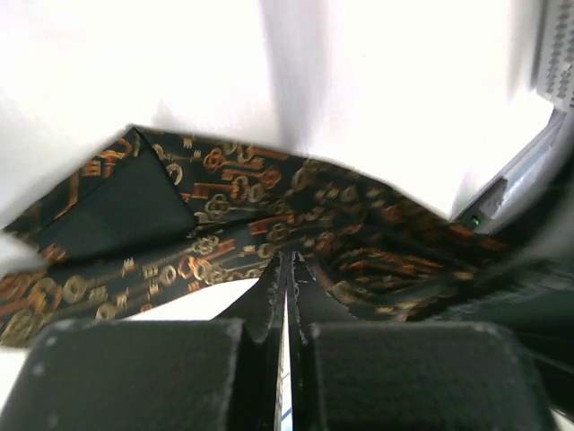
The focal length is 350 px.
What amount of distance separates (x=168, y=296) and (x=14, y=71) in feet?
0.349

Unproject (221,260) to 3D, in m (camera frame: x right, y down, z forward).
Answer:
(-0.033, 0.023, 0.180)

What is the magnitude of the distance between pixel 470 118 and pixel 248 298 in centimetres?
31.5

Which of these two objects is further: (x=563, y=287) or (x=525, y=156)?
(x=525, y=156)

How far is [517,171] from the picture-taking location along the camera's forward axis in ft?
1.689

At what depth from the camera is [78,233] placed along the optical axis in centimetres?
13.0

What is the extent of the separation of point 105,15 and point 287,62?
7.7cm

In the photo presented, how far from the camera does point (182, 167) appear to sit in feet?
0.480

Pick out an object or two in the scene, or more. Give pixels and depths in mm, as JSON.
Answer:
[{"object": "dark necktie", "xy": [224, 211], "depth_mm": 170}]

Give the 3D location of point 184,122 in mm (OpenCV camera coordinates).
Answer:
(-41, -37, 139)

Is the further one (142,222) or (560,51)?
(560,51)

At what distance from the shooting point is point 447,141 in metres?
0.314

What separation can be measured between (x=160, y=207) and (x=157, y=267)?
0.029 m

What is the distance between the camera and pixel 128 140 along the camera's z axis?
0.417 ft

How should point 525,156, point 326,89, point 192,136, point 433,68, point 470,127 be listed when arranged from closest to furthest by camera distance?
point 192,136 → point 326,89 → point 433,68 → point 470,127 → point 525,156

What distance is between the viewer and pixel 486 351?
32mm

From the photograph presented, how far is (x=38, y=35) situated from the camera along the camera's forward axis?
98 millimetres

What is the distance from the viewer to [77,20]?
0.102 meters
